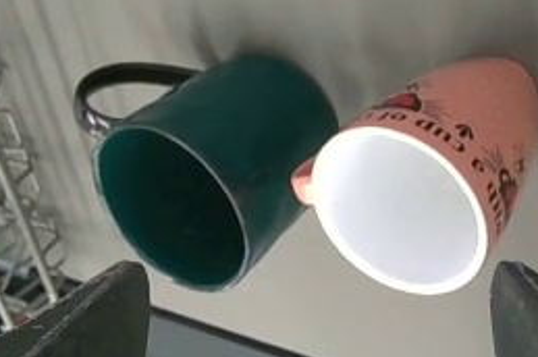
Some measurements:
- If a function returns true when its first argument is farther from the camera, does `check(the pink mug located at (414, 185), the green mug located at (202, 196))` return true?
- No.
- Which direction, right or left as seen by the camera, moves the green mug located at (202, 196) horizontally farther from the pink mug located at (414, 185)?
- Left.
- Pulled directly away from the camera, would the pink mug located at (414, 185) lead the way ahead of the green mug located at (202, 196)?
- No.
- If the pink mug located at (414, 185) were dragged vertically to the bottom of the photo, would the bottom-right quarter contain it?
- Yes.
